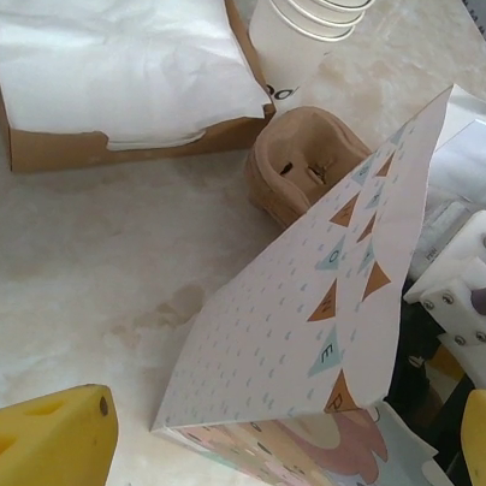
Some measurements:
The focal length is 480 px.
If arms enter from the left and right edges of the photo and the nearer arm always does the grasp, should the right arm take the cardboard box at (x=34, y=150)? No
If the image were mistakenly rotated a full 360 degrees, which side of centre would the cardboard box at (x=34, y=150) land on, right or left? Left
